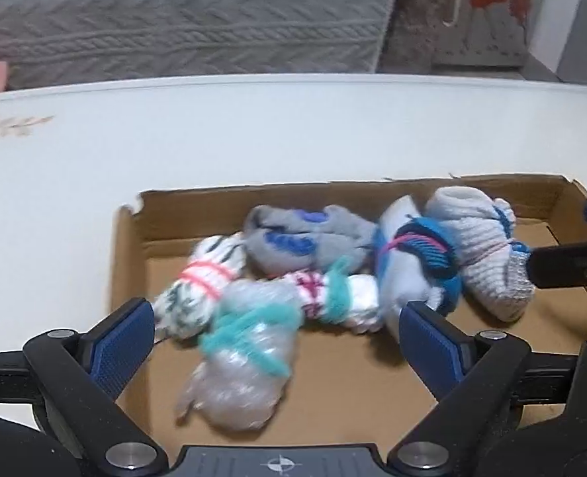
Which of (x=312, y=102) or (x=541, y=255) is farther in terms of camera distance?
(x=312, y=102)

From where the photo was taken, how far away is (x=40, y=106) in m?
0.410

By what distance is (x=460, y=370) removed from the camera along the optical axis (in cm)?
10.5

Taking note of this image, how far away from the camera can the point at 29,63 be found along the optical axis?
95.7 centimetres

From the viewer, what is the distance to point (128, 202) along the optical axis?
13.31 inches

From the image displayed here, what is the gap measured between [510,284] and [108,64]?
102.4 cm

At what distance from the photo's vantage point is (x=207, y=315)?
0.829 feet

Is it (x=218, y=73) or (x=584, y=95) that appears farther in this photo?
(x=218, y=73)

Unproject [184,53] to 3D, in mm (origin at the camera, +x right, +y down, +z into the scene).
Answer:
(-250, -422, 1060)

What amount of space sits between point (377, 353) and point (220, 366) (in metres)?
0.096

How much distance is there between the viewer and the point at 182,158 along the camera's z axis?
1.237 ft

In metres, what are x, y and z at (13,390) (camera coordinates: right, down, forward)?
(-0.053, 0.030, 0.081)

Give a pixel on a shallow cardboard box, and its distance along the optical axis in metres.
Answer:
[130, 251], 0.248 metres

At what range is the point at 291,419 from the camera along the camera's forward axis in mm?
237

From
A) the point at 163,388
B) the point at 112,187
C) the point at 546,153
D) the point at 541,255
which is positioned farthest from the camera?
the point at 546,153

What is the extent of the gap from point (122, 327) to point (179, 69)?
1.074m

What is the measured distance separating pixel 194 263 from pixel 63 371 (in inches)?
7.45

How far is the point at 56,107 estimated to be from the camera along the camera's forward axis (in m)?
0.411
